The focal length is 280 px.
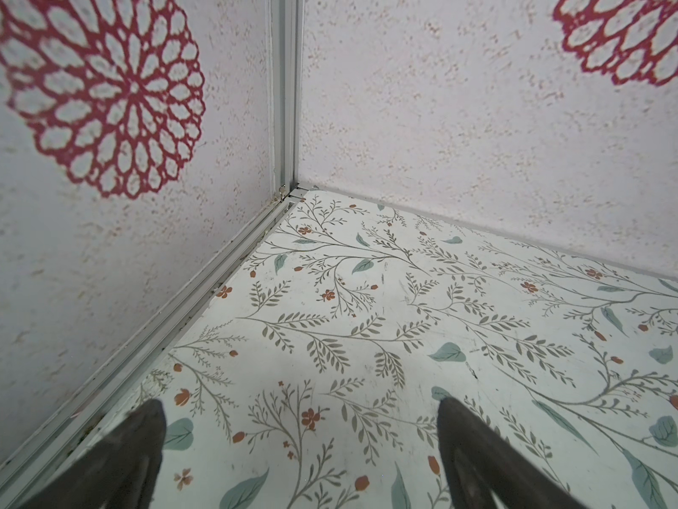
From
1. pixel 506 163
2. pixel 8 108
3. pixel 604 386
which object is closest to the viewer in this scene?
pixel 8 108

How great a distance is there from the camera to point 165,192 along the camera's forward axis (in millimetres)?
280

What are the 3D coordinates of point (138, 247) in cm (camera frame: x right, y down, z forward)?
(-20.3, -0.7, 26.6)

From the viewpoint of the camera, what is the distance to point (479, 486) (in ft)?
0.26

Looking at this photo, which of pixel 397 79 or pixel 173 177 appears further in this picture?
pixel 397 79

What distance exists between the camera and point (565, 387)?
0.26 meters

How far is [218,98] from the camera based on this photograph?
315mm

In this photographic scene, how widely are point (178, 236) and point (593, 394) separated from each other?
1.356ft

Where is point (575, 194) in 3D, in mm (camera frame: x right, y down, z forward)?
(299, -73, 405)

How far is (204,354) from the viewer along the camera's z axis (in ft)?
0.77

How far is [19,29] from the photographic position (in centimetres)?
14.2

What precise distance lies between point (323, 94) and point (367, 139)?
91 mm

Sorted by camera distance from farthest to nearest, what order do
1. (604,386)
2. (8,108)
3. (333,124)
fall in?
(333,124), (604,386), (8,108)

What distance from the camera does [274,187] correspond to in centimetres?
49.6

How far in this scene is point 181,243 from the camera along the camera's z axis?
1.052 ft

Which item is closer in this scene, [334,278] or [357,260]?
[334,278]

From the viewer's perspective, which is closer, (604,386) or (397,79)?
(604,386)

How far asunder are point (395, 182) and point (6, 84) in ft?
1.41

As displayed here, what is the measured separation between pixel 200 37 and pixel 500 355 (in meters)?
0.40

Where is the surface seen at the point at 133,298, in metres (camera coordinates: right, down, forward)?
(-0.216, 0.043, 0.275)

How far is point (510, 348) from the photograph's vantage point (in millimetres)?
279

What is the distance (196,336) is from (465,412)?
0.751 feet

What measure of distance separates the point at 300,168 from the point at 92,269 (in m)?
0.35
